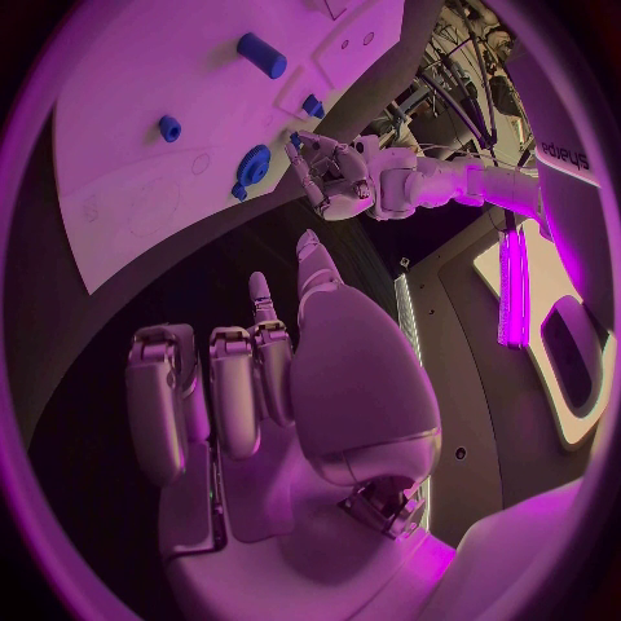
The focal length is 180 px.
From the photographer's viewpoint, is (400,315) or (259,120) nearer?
(259,120)

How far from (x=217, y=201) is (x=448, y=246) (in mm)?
3336

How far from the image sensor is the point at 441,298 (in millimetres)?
2013

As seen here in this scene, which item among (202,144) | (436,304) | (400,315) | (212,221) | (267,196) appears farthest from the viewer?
(400,315)

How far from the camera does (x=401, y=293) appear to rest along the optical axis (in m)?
2.72

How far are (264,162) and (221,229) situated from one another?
6.72 inches

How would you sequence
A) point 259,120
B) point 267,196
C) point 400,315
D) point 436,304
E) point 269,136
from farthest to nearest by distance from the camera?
point 400,315, point 436,304, point 267,196, point 269,136, point 259,120

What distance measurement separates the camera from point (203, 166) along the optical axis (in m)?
0.15

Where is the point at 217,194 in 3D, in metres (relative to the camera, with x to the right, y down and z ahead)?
(-0.128, -0.135, 0.217)

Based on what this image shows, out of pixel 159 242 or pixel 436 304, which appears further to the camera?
pixel 436 304

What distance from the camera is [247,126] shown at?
0.509 feet

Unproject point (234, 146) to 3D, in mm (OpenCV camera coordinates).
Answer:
(-86, -159, 168)

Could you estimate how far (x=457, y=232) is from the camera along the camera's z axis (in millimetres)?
2189

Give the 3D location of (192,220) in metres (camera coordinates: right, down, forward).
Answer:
(-0.162, -0.102, 0.207)

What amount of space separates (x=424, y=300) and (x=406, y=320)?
36.7 centimetres

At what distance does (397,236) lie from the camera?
2598mm

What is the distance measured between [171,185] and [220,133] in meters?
0.07

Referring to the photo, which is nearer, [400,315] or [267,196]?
[267,196]

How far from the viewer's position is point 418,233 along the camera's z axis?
8.068ft

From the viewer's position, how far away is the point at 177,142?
0.10 meters

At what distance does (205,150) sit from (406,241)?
124.81 inches

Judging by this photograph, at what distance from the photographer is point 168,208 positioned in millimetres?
151

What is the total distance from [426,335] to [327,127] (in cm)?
232.5
